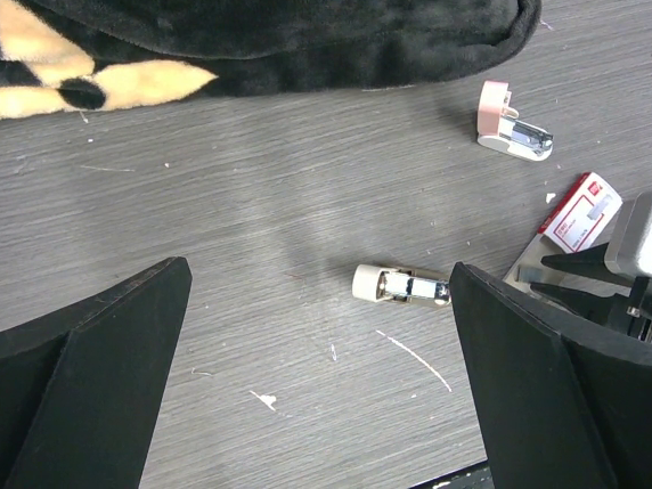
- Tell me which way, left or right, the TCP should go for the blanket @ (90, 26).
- Going by the photo, left.
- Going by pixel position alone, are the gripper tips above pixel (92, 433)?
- Yes.
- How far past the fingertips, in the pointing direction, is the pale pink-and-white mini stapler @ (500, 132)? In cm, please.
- I'd say 18.7 cm.
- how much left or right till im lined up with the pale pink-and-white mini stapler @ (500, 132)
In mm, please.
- Best guess: 137 mm right.
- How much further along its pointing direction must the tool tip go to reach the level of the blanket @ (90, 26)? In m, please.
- The blanket @ (90, 26): 0.138 m.
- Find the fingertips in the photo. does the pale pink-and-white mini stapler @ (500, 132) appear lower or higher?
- In the photo, the pale pink-and-white mini stapler @ (500, 132) appears higher than the fingertips.
